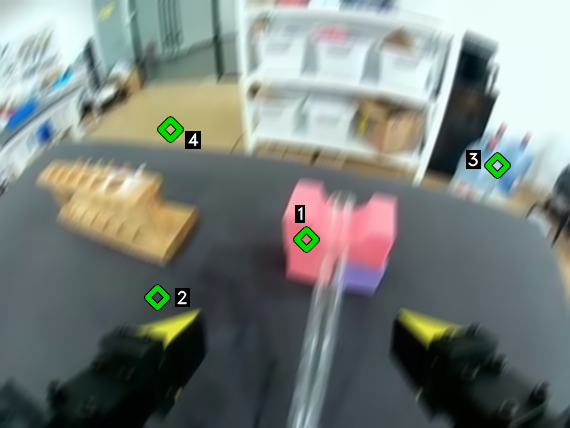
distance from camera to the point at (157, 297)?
about 22.2 cm
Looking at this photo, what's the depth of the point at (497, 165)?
about 107.1 cm
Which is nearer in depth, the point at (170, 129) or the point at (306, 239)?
the point at (306, 239)
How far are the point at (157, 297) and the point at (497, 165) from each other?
about 157.7 cm
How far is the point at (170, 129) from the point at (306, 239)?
about 244.4 cm
